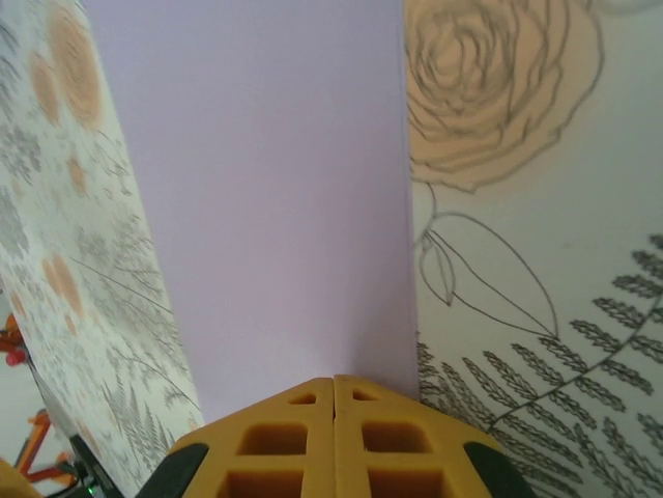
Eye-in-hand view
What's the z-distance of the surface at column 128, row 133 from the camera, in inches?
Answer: 5.3
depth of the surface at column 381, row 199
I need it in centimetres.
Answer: 7.5
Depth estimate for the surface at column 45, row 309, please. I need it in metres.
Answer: 0.366
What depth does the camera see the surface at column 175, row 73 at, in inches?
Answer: 4.2
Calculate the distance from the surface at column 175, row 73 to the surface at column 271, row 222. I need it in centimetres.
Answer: 4.8
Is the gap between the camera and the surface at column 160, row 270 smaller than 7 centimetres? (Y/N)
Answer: N
